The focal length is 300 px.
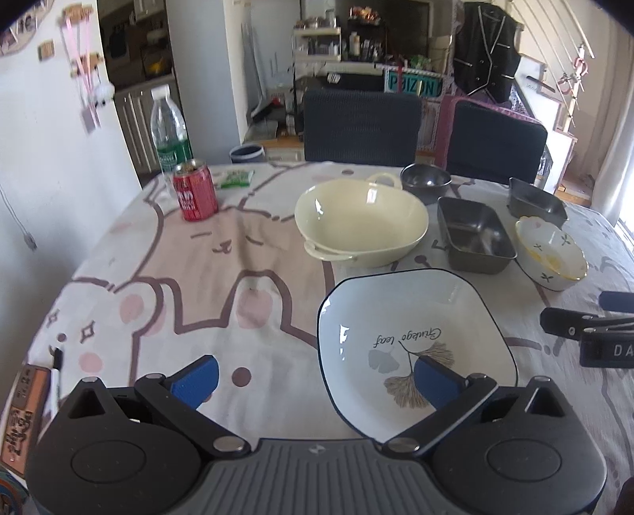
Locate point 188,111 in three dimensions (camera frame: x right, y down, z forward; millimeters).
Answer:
(-968, -1348, 1798)

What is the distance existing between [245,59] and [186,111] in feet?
2.015

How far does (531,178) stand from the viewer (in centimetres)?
88.6

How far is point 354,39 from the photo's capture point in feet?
4.716

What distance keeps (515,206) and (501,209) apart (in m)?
0.036

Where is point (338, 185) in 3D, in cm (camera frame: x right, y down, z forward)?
(3.5, -16.3, 44.2)

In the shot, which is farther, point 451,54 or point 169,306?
point 451,54

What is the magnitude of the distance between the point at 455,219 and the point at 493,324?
0.756ft

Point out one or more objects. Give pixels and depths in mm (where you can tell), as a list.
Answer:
- green packet (237, 178): 568 mm
- cream two-handled dish (361, 217): 446 mm
- pen (57, 364)
- rectangular metal tin (474, 234): 438 mm
- round-cornered metal bowl (425, 182)
- red can (194, 191): 433 mm

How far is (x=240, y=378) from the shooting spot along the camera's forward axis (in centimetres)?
28.9

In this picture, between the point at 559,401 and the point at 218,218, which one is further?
the point at 218,218

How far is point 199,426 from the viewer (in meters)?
0.067

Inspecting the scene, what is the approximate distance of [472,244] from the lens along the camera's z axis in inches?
16.62

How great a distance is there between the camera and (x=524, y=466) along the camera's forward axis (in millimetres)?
44

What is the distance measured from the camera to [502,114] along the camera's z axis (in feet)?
2.487

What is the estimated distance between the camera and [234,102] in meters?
1.743

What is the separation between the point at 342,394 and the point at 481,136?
106.4cm

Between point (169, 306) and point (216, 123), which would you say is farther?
point (216, 123)
